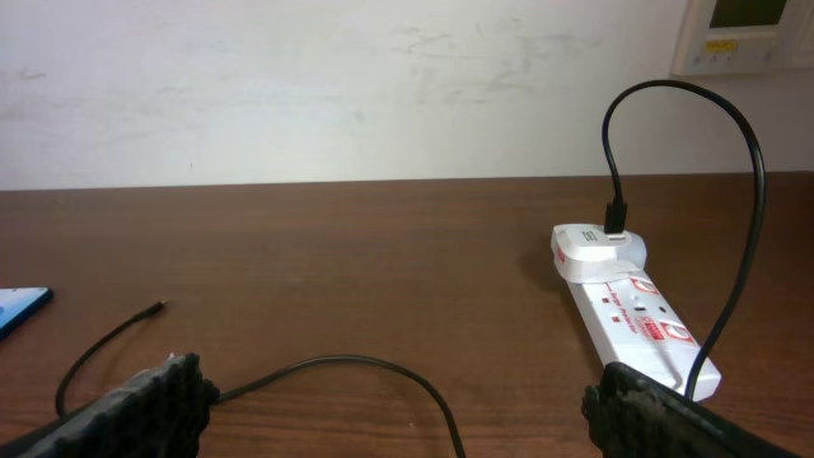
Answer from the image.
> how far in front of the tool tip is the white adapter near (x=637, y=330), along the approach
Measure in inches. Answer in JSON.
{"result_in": 6.8}
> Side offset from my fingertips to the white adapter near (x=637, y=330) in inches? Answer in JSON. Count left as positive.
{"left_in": -6.7}
